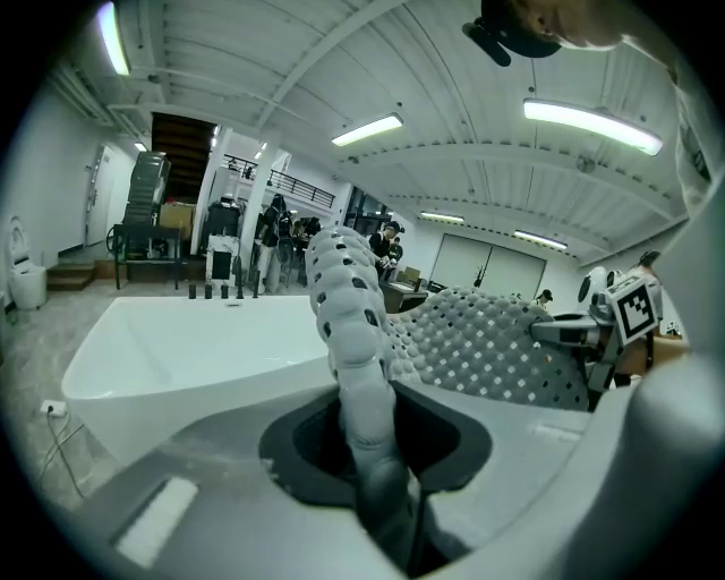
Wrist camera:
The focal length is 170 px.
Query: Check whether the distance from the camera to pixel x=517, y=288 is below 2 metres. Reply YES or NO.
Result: NO
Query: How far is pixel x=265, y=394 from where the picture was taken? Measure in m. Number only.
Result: 0.51
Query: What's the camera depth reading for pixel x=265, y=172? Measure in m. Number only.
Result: 2.33
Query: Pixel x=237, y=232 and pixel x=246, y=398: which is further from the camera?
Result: pixel x=237, y=232
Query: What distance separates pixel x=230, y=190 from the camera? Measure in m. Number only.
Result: 3.02
